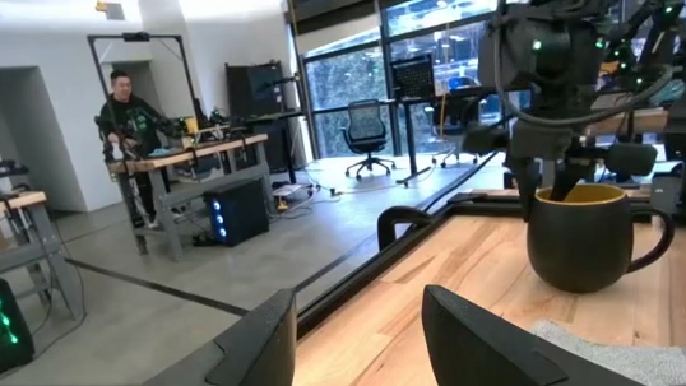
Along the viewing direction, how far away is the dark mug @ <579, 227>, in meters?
Approx. 0.426 meters.

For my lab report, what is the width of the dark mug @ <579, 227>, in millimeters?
Approx. 161 millimeters.

